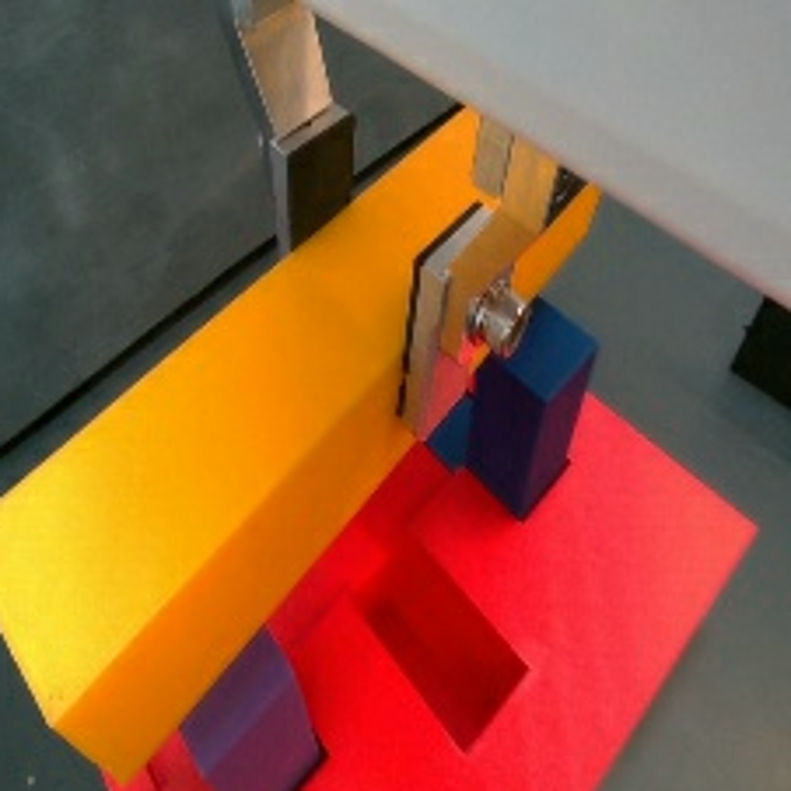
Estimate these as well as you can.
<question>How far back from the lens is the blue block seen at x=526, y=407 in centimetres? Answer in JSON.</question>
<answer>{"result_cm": 18.8}</answer>
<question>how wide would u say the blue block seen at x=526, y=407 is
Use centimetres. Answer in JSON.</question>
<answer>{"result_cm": 3.9}</answer>
